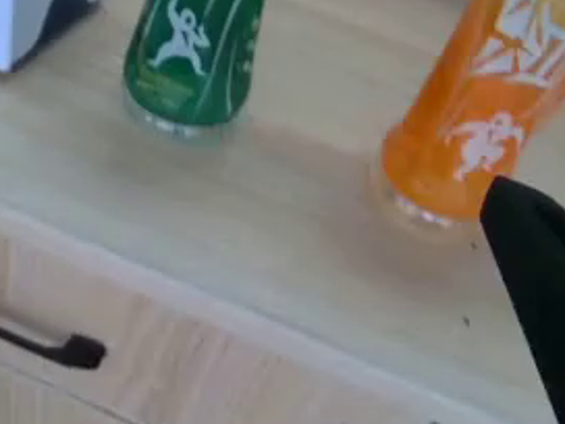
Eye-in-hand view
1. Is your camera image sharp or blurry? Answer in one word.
Blurry
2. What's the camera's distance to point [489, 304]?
The depth is 36.1 cm.
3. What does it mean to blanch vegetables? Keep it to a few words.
Boil briefly, then cool in ice water.
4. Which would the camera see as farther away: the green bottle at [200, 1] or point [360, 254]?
Point [360, 254] is the farther one.
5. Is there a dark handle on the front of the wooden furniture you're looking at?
Yes, there is.
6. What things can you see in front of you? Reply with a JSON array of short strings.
["green container with white figure", "orange container with white figure", "light wooden surface", "black handle", "black object at the right edge", "white and dark object in the top left corner"]
